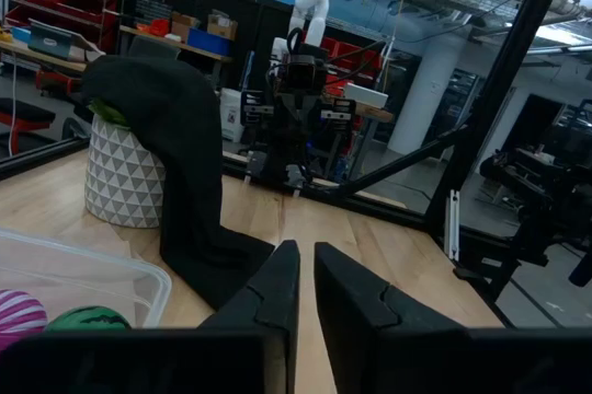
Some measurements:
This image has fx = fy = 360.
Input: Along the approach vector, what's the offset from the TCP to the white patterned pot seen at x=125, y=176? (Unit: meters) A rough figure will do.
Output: 0.32 m
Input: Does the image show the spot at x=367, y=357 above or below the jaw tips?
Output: below
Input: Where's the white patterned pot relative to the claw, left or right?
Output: left
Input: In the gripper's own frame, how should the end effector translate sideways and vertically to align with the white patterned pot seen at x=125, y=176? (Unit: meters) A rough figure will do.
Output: left 0.20 m and down 0.07 m
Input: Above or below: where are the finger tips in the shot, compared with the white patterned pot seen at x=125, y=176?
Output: below
